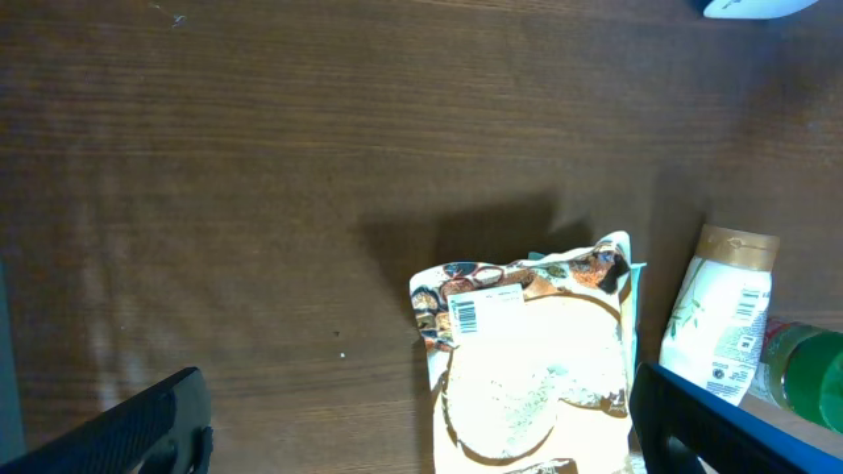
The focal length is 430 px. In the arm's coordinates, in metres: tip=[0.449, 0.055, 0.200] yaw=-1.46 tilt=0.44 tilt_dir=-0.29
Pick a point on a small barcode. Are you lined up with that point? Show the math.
Small barcode: at (466, 314)
Spot straight below the gripper: (365, 271)
Gap right in the image ≈ 0.065 m
Gap up in the image ≈ -0.024 m
Image right, in the arm's axes = (cos(yaw), sin(yaw)) = (cos(-1.46), sin(-1.46)) = (0.111, -0.994)
Image up, in the arm's axes = (-sin(yaw), cos(yaw)) = (0.994, 0.111)
Move = gap right * image right + gap up * image up = 0.065 * (0.111, -0.994) + (-0.024) * (0.994, 0.111) = (-0.017, -0.067) m
Target = tip + move = (0.449, 0.055) + (-0.017, -0.067) = (0.432, -0.012) m
Distance to move = sqrt((-0.017)^2 + (-0.067)^2) = 0.069 m
Lined up (within 0.02 m)? 0.069 >= 0.02, so no
